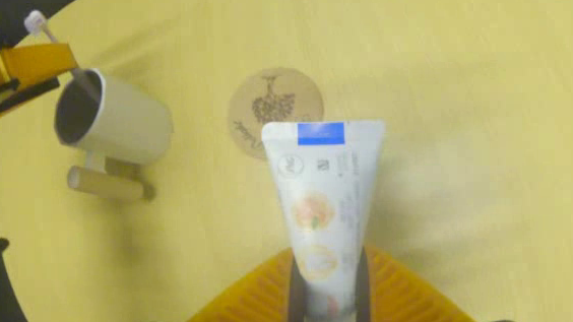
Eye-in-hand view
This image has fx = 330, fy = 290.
- What is the distance between the camera and the spot at pixel 259,15?
- 366 millimetres.
- Identify the one closer to the camera: the spot at pixel 549,230 or the spot at pixel 317,282.
- The spot at pixel 317,282.
- How far does the camera sit from the spot at pixel 439,81?
- 283 millimetres.
- what depth is the spot at pixel 367,67 at
- 309 millimetres.
- For my depth test, please say which of the spot at pixel 99,92 and the spot at pixel 327,43 is the farther object.
- The spot at pixel 327,43.
- Next, the distance between the spot at pixel 367,67 and the spot at pixel 439,81.
- 72 millimetres.
